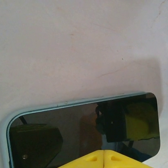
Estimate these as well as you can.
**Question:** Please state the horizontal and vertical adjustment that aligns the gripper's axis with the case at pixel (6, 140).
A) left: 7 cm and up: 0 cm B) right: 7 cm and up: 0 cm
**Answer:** A)

